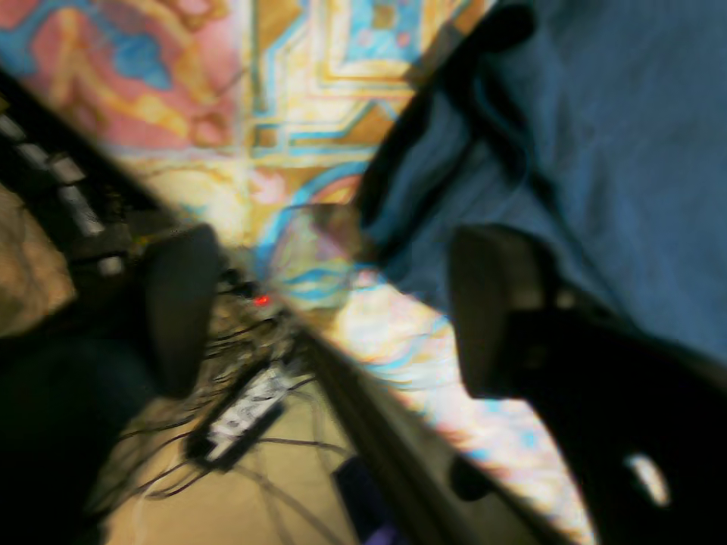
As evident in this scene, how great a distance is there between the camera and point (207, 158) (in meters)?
0.13

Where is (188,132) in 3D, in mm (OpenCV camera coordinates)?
(-53, -43, 123)

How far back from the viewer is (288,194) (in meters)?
0.14

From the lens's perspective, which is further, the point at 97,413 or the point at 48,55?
the point at 48,55

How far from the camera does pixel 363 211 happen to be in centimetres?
15.0

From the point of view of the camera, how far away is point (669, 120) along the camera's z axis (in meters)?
0.19

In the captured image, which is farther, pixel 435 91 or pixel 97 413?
pixel 435 91

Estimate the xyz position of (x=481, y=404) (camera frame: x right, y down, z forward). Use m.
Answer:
(0.057, 0.065, 0.203)

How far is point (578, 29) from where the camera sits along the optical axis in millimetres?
166

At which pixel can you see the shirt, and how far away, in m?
[650,152], 0.193 m

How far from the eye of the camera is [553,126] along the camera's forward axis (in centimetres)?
16.9

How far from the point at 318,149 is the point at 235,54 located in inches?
1.46

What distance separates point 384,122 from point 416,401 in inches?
4.71

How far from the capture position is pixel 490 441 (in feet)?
0.70

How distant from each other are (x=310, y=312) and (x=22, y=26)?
0.384 ft

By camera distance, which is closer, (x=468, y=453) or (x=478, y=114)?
(x=478, y=114)

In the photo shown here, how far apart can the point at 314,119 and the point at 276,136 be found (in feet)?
0.05

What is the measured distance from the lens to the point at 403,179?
0.499 feet
